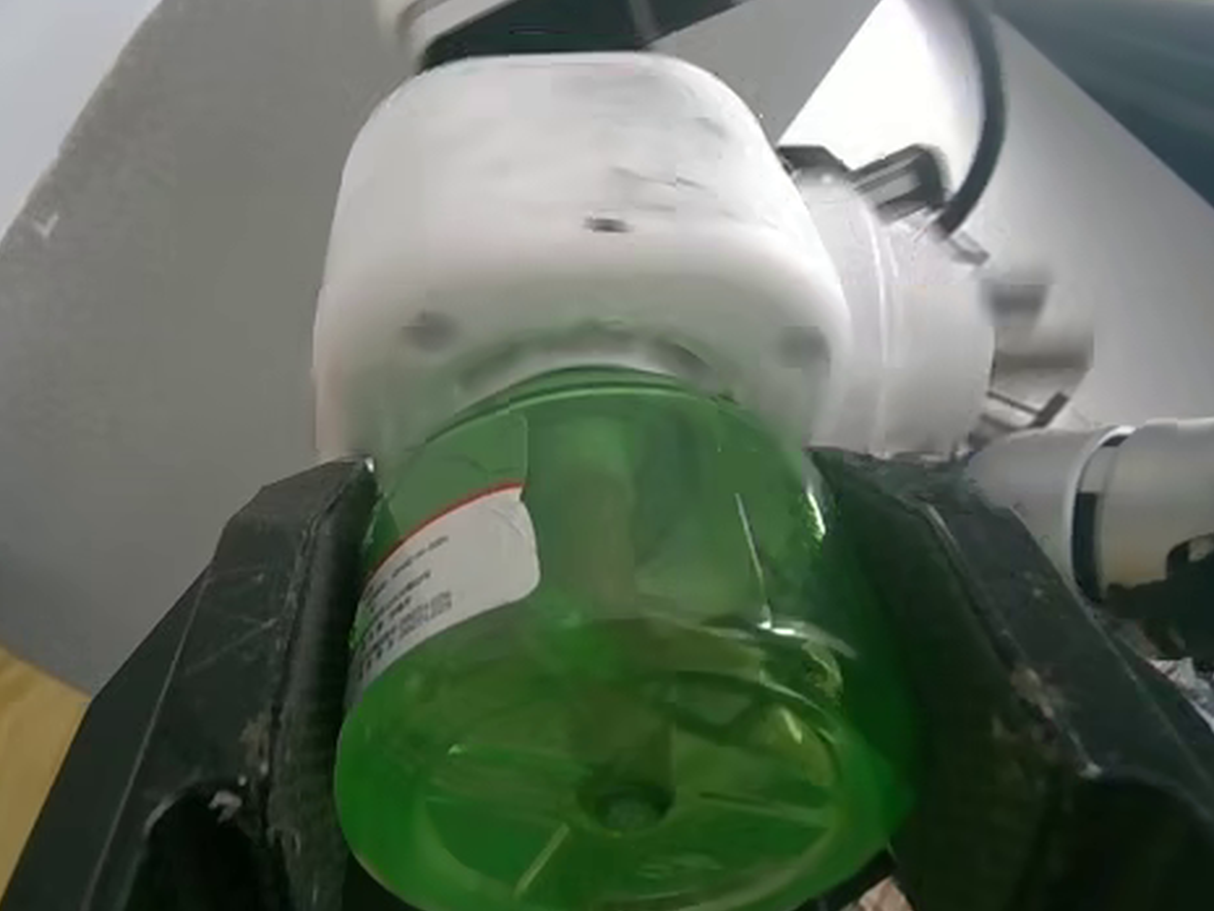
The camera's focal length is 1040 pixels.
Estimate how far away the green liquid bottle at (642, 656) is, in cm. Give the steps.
Physical size ≈ 3.8 cm
Opposite edges: (353, 656), (888, 656)
Apparent size = 888 − 353 = 535 px
Distance = focal length × physical size / apparent size = 1040 × 3.8 / 535 = 7.4 cm
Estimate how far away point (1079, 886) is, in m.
0.060
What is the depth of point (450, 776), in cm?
7.3
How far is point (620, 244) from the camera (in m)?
0.094
